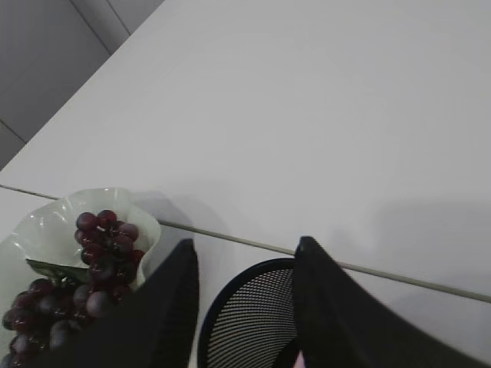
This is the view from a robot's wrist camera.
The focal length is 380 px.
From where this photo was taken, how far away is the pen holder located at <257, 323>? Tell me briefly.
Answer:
Approximately 22.3 cm.
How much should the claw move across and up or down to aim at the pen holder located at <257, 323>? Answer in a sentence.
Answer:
It needs 0.9 cm right and 10.2 cm down.
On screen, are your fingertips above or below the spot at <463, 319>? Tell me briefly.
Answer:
In the shot, the fingertips are above the spot at <463, 319>.
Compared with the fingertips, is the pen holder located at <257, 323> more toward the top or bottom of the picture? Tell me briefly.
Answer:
The pen holder located at <257, 323> is closer to the bottom edge than the fingertips.
